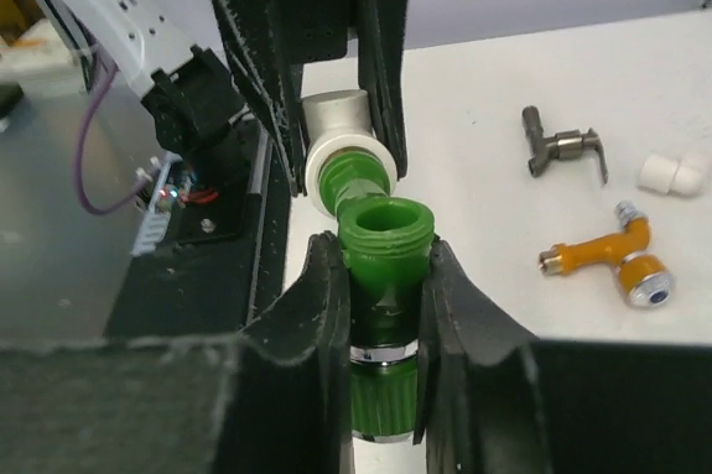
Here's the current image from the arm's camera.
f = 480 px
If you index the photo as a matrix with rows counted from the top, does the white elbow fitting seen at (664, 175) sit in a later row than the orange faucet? no
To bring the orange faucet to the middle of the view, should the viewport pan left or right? right
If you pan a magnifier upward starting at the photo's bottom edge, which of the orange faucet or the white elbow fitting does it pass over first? the orange faucet
